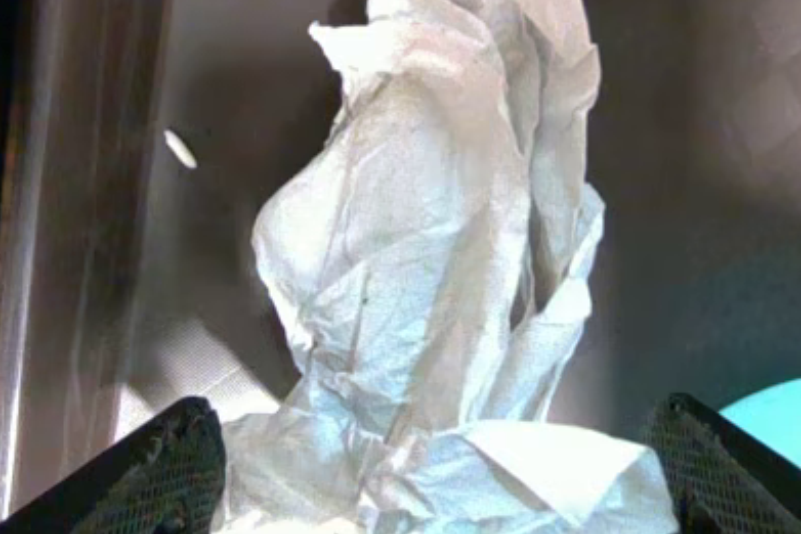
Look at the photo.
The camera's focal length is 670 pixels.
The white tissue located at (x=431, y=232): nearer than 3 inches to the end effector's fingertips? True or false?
True
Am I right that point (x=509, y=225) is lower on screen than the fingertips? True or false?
False
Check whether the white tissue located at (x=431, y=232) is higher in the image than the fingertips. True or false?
True
